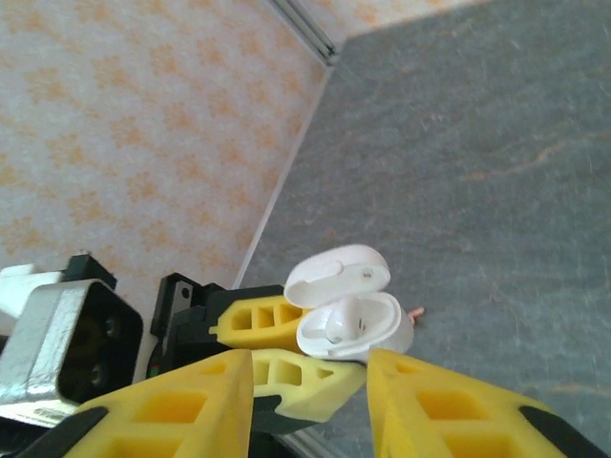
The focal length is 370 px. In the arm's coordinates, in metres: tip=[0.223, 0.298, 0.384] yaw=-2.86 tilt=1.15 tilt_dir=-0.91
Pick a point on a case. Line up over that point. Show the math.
Case: pixel (368, 329)
Spot straight below the gripper: (575, 430)
Error right in the picture ≈ -0.013 m
Error up in the picture ≈ 0.023 m
Picture right, in the arm's axes = (cos(yaw), sin(yaw)) = (cos(-2.86), sin(-2.86)) = (-0.961, -0.278)
Picture up, in the arm's axes = (-sin(yaw), cos(yaw)) = (0.278, -0.961)
Move = error right · picture right + error up · picture up = -0.013 · (-0.961, -0.278) + 0.023 · (0.278, -0.961) = (0.019, -0.018) m
Goal = tip + move = (0.223, 0.298) + (0.019, -0.018) = (0.242, 0.280) m
Length of the move = √(0.019² + (-0.018)²) = 0.026 m
Lined up already (within 0.02 m)? 0.026 ≥ 0.02, so no
